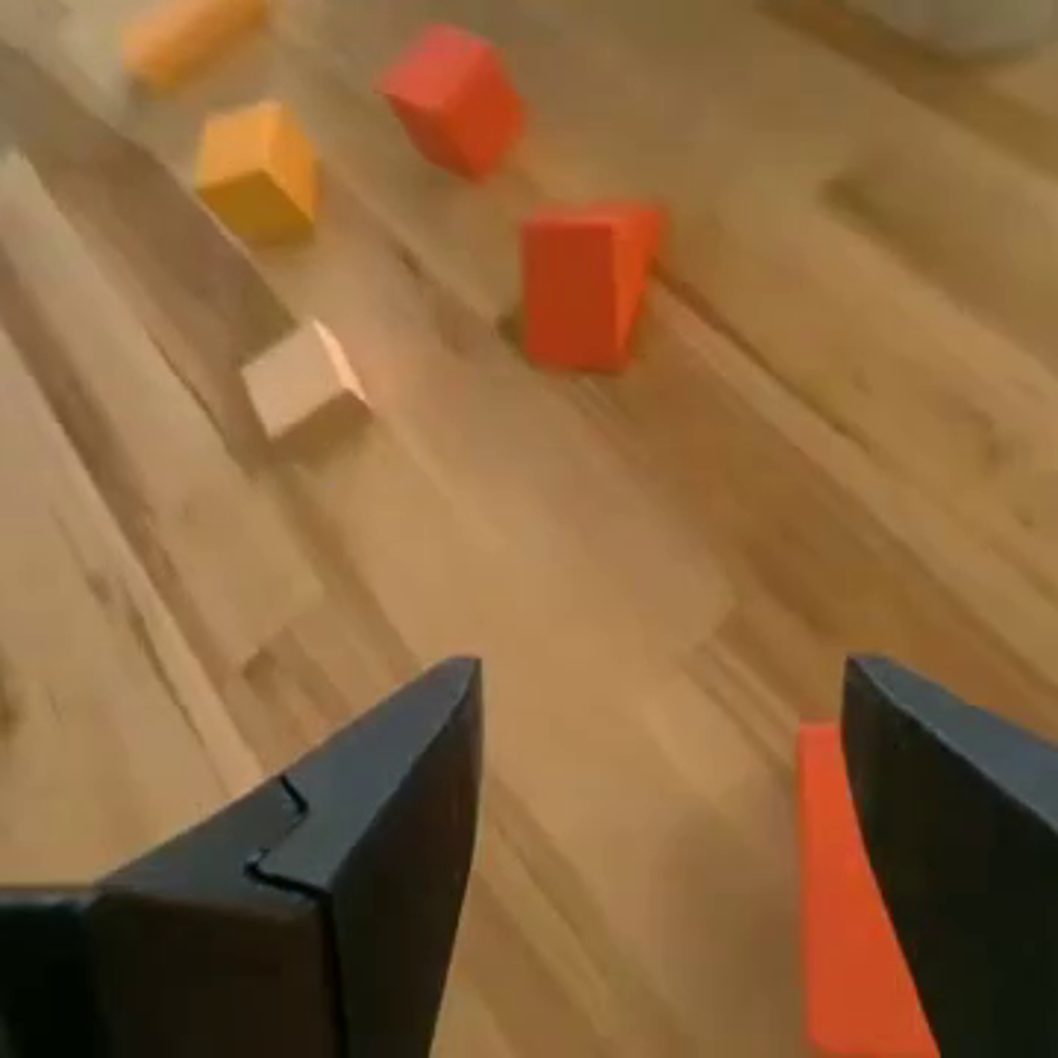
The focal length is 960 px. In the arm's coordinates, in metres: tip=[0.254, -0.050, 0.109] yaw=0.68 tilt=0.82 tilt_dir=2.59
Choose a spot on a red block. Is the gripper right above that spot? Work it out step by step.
Red block: at (853, 912)
Going straight down, the gripper lands at: (808, 811)
Offset right in the picture ≈ 0.008 m
Offset up in the picture ≈ -0.021 m
Picture right, in the arm's axes = (cos(yaw), sin(yaw)) = (cos(0.68), sin(0.68)) = (0.778, 0.629)
Picture up, in the arm's axes = (-sin(yaw), cos(yaw)) = (-0.629, 0.778)
Move = offset right · picture right + offset up · picture up = 0.008 · (0.778, 0.629) + (-0.021) · (-0.629, 0.778) = (0.019, -0.011) m
Goal = tip + move = (0.254, -0.050) + (0.019, -0.011) = (0.273, -0.061) m
Distance to move = √(0.019² + (-0.011)²) = 0.022 m
Lined up (within 0.02 m)? 0.022 ≥ 0.02, so no
